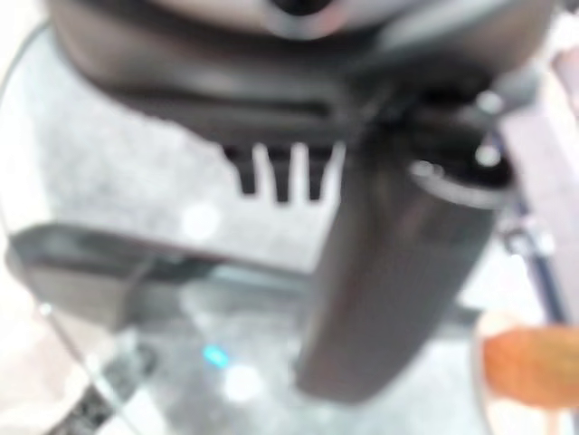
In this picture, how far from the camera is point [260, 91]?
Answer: Roughly 5 centimeters
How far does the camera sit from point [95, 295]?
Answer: Roughly 24 centimeters
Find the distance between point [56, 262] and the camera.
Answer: Roughly 20 centimeters
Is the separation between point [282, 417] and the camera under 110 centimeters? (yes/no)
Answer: Yes
